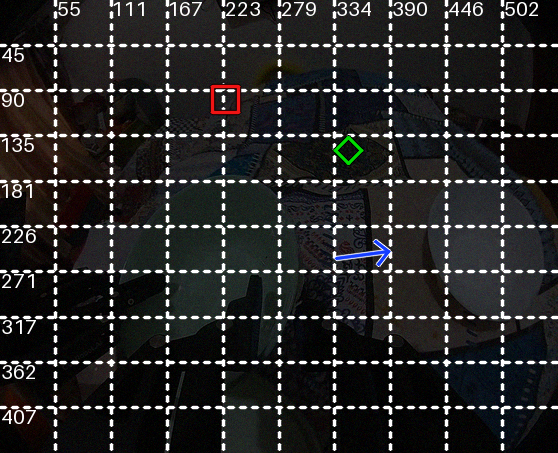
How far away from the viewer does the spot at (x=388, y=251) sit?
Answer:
~7.4 in
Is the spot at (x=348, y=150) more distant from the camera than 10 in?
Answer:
yes
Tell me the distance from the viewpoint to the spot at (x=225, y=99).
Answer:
~50.2 in
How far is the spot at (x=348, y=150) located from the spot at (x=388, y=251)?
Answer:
~8.9 in
